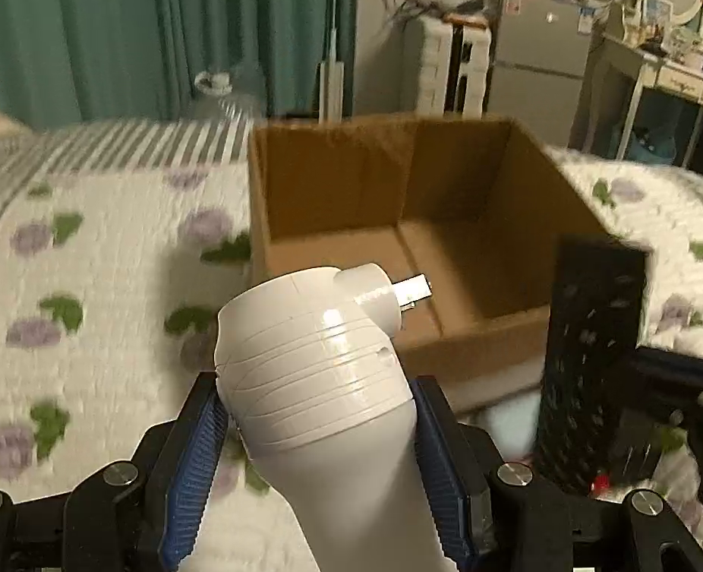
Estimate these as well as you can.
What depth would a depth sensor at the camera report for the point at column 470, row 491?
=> 7.4 cm
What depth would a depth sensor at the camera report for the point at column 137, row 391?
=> 26.5 cm
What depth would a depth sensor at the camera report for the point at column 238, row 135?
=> 50.2 cm
